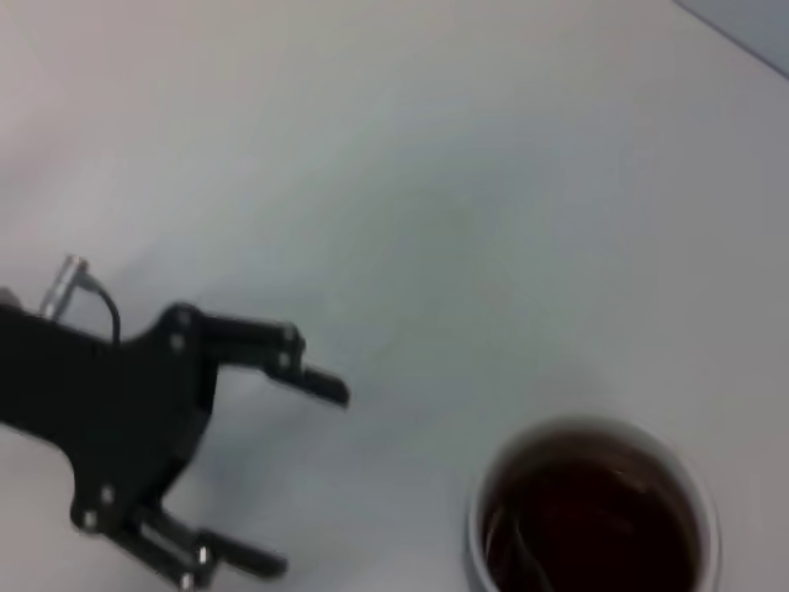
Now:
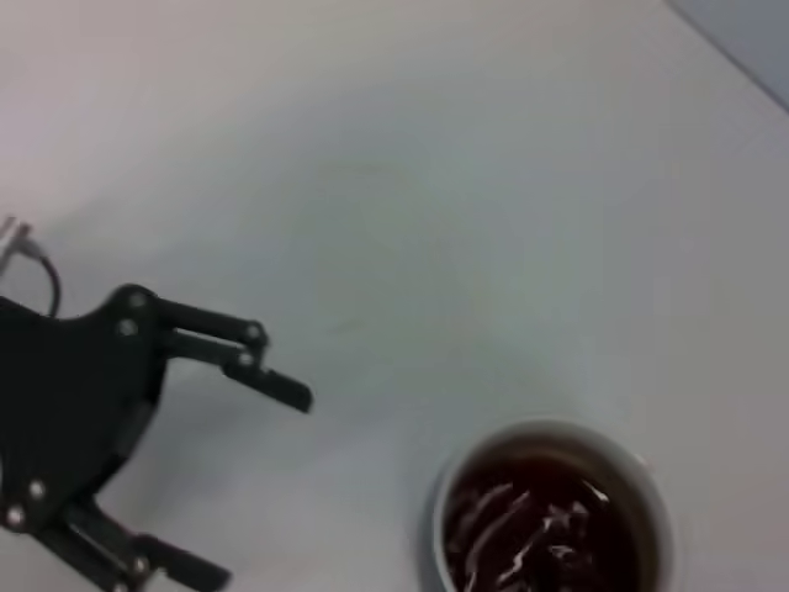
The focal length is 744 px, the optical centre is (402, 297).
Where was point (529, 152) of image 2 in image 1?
[555, 154]
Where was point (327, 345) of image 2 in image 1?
[366, 353]
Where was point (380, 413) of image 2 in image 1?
[420, 415]
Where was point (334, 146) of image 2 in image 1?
[366, 166]
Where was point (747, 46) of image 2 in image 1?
[767, 31]
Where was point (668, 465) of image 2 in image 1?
[715, 450]
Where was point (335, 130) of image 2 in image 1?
[366, 151]
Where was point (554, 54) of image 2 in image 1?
[574, 60]
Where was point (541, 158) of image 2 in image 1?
[567, 159]
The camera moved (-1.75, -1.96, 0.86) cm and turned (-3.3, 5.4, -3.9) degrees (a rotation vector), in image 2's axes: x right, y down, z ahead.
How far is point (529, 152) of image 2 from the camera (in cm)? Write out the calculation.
Same point in image 1: (555, 154)
Lens distortion: small
Corrected for the turn = (555, 154) rotated by (3.3, -5.4, 3.9) degrees = (495, 120)
Shift in x = 495 - 529 = -34 px
Pixels from centre = 495 - 402 = 93 px
Depth = (focal length * move right - pixels from centre * move ahead) / shift = (744 * (-1.75) - 93 * 0.86) / (-34) = (-1302 - 79.98) / (-34) = -1381.98 / (-34) = 40.6 cm
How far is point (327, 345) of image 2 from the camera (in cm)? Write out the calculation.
Same point in image 1: (366, 353)
Lens distortion: small
Corrected for the turn = (366, 353) rotated by (3.3, -5.4, 3.9) degrees = (293, 305)
Shift in y = 305 - 345 = -40 px
Pixels from centre = 305 - 297 = 8 px
Depth = (focal length * move down - pixels from centre * move ahead) / shift = (744 * (-1.96) - 8 * 0.86) / (-40) = (-1458.24 - 6.88) / (-40) = -1465.12 / (-40) = 36.6 cm
